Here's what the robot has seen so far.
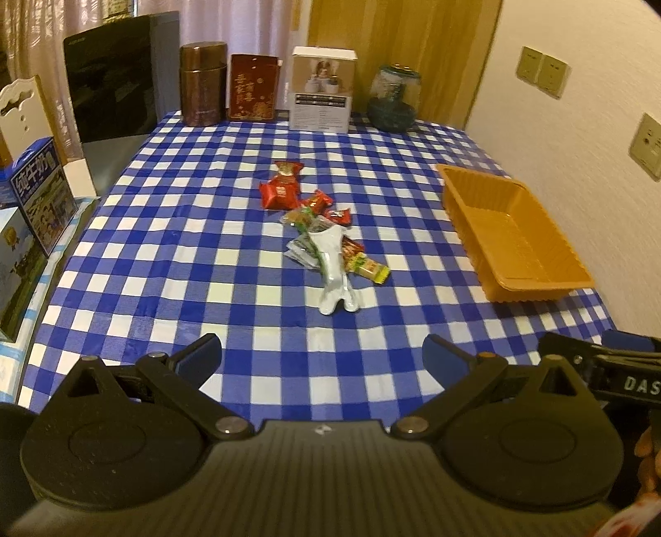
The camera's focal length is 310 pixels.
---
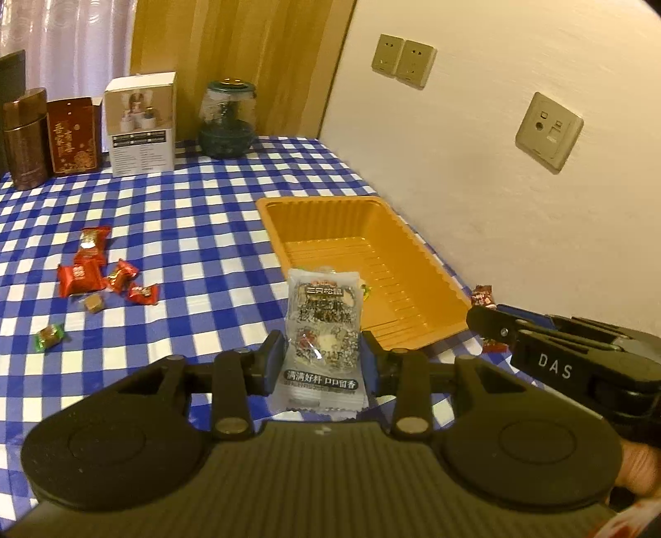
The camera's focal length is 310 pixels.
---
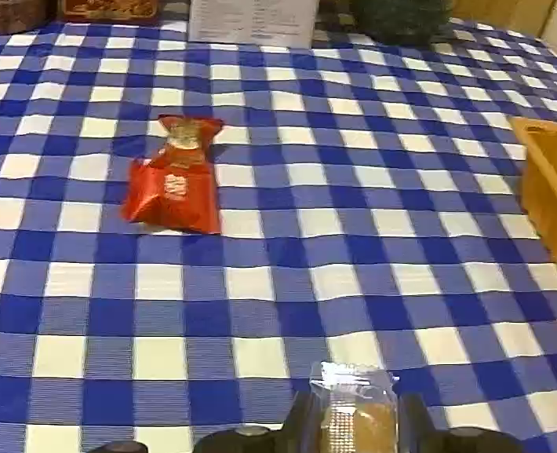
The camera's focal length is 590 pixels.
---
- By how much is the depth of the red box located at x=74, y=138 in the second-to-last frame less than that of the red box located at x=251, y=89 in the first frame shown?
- 17.8 cm.
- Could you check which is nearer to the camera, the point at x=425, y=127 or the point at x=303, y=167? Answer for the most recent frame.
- The point at x=303, y=167.
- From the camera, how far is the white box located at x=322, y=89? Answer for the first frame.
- 58.4 cm.
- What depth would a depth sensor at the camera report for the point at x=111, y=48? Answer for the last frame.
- 56.4 cm.
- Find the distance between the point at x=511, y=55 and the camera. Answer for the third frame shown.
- 72.3 cm.
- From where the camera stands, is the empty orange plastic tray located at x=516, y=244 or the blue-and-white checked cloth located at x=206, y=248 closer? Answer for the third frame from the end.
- The blue-and-white checked cloth.
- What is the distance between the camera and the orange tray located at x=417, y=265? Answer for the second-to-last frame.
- 42.1 cm.
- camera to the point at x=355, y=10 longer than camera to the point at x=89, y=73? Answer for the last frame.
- Yes.
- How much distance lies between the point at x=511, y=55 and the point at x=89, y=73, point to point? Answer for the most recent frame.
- 53.7 cm.
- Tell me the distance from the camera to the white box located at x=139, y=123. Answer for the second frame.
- 45.3 cm.
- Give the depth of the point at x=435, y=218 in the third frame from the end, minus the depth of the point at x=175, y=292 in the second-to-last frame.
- 13.0 cm.
